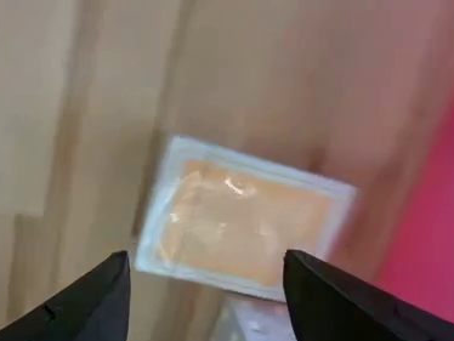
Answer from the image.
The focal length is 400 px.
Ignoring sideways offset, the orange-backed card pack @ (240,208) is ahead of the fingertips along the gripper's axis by 0.073 meters.
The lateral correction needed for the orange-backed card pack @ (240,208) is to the right.
